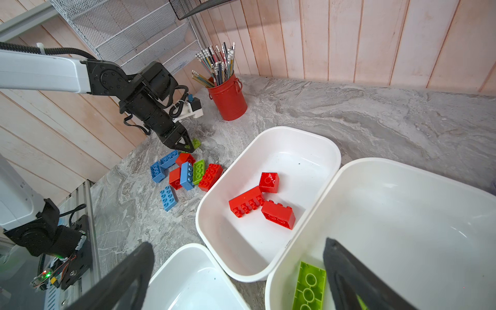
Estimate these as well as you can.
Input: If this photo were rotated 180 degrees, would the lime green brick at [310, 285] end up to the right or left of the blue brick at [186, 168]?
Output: Left.
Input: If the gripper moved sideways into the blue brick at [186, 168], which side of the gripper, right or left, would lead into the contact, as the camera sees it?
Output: Left.
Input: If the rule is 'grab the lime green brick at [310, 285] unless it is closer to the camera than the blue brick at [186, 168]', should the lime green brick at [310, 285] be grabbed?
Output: No.
